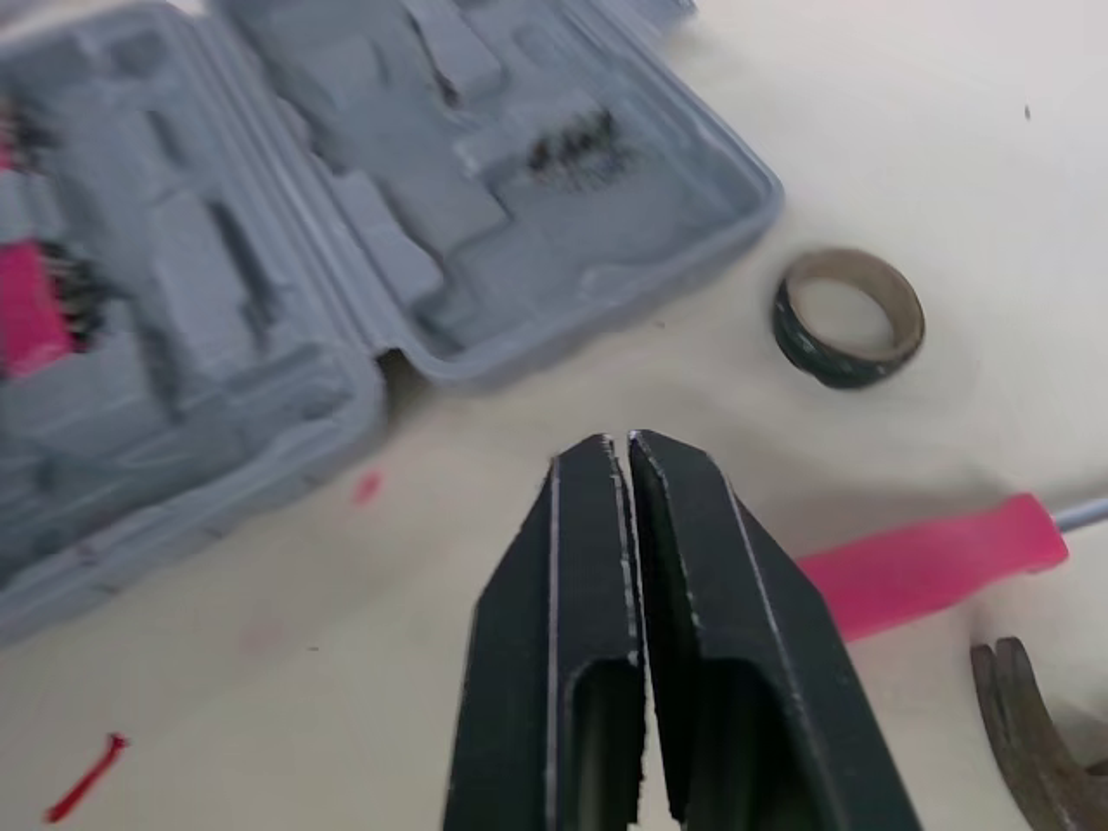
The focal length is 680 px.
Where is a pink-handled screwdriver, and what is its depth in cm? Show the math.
Location: (916, 563)
Edge pixels: (949, 519), (973, 593)
Size in pixels = √((973 - 949)² + (593 - 519)²) = 78 px
True size ≈ 1.8 cm
Depth = focal length · true size / size in pixels = 680 · 1.8 / 78 = 15.7 cm
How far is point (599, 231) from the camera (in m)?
0.21
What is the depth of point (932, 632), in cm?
16.1
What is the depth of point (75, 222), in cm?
21.8
